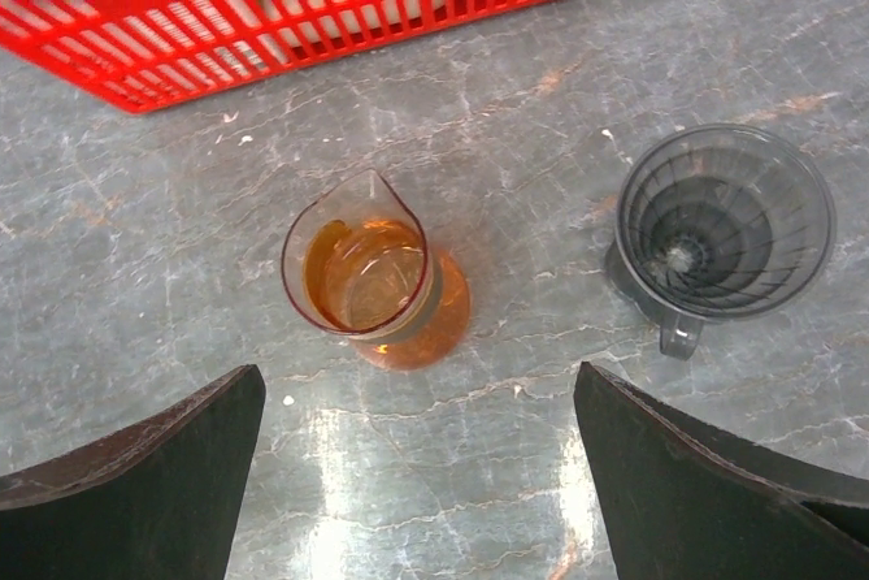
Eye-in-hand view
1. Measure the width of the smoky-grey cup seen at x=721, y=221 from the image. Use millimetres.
124 mm
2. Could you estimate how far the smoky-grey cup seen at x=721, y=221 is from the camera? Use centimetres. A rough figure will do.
33 cm
